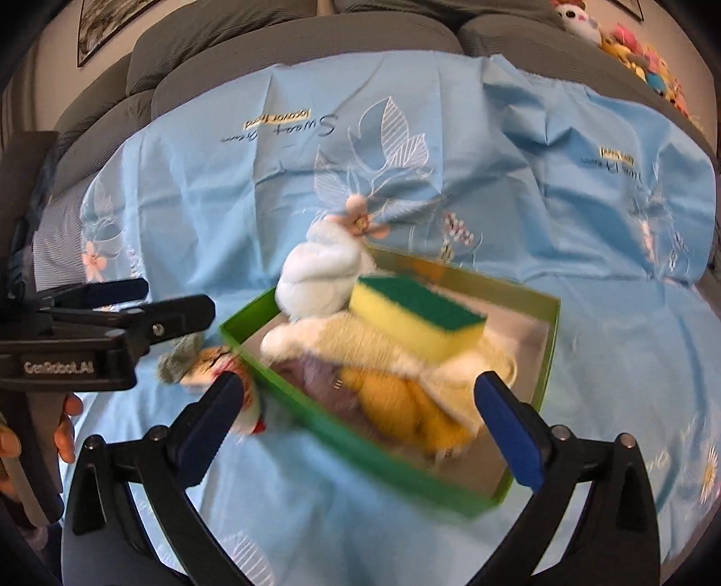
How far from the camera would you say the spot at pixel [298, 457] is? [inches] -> About 7.9 in.
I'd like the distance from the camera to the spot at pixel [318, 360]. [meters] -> Approximately 0.206 m.
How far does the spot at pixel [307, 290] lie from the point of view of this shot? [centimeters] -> I'd estimate 23.9 cm.
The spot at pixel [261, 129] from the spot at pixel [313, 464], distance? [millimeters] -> It comes to 392 mm.
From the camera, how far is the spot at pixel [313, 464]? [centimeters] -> That's 19.5 cm.
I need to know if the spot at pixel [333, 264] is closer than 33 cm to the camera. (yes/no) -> Yes
